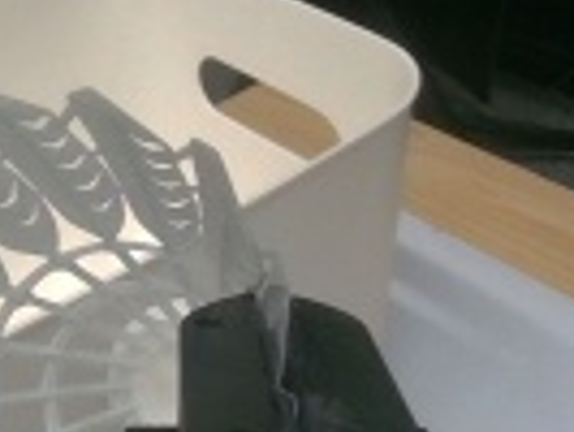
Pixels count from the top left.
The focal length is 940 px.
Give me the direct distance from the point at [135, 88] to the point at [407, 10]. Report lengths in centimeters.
126.0 cm
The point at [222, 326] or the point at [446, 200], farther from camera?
The point at [446, 200]
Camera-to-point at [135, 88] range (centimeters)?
41.6 cm
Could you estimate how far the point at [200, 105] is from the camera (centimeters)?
40.4 cm
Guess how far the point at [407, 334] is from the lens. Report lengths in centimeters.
41.6 cm
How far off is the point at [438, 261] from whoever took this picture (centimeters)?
45.7 cm
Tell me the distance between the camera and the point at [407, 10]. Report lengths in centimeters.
161.9 cm
